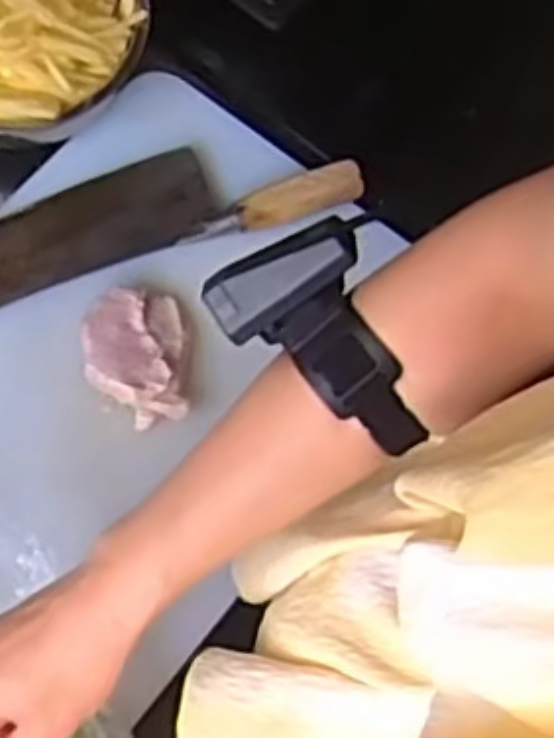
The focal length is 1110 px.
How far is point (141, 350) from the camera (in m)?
0.705
